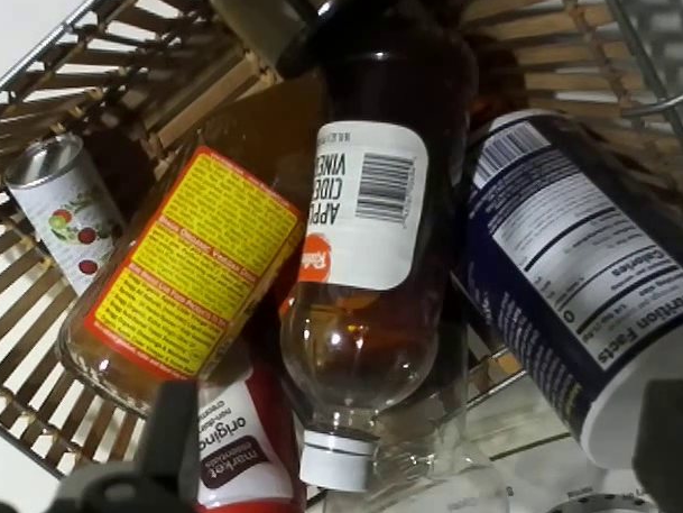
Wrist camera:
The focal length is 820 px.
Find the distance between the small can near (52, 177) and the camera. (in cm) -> Looks like 37.6 centimeters.
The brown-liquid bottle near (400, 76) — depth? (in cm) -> It's 30.9 centimeters away.
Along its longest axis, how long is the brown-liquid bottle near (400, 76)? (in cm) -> I'd put the brown-liquid bottle near (400, 76) at 18.5 centimeters.
